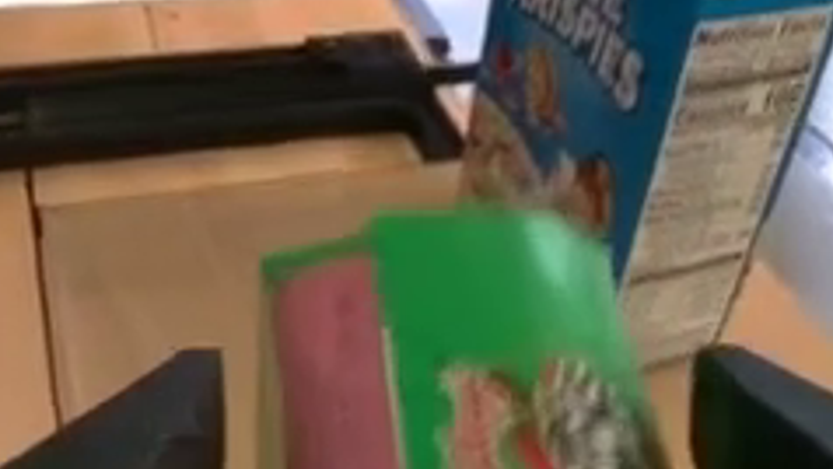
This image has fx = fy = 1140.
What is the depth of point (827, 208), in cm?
217.1
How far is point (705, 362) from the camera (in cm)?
10.4
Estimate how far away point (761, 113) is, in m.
0.24
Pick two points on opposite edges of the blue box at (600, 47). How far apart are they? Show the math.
True size: about 8.4 cm
Edge pixels: (488, 4), (802, 124)
Size in pixels = sqrt((802 - 488)^2 + (124 - 4)^2) = 336 px
